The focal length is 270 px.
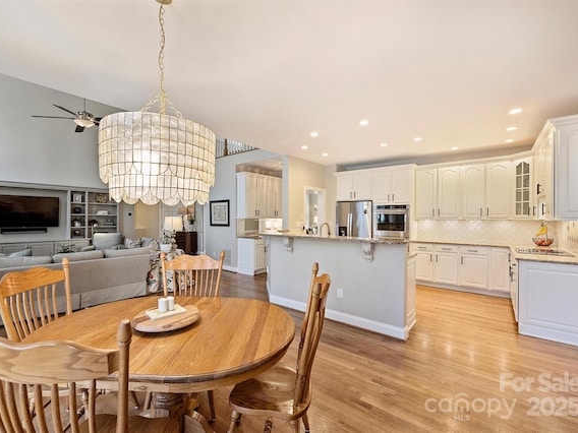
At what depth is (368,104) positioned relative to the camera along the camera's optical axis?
3.09 metres

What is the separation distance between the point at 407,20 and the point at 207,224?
259 inches

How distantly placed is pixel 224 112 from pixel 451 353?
358cm

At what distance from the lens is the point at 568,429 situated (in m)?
1.84

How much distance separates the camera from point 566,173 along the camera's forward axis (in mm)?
3095

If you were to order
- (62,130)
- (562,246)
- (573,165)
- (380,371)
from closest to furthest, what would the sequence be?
(380,371)
(573,165)
(562,246)
(62,130)

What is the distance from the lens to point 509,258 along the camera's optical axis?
14.8 ft

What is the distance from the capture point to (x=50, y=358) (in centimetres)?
68

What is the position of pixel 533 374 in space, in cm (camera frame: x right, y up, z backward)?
(211, -137, -245)

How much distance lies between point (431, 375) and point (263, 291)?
309cm

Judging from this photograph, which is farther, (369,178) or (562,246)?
(369,178)

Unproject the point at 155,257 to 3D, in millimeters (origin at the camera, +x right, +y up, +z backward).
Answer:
(-2377, -726, -4749)

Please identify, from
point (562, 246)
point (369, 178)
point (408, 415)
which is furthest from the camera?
point (369, 178)

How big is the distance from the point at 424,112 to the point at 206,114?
8.66 ft

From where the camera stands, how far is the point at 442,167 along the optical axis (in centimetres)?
545

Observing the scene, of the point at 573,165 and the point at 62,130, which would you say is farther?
the point at 62,130

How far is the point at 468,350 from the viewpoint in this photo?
285cm

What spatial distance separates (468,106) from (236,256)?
5374 mm

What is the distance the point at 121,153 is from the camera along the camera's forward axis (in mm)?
1527

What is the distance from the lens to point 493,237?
524 cm

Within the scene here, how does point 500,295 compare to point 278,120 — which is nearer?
point 278,120

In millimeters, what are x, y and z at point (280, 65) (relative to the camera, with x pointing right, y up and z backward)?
(-79, 1265, -2289)

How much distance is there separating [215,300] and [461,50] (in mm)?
2633
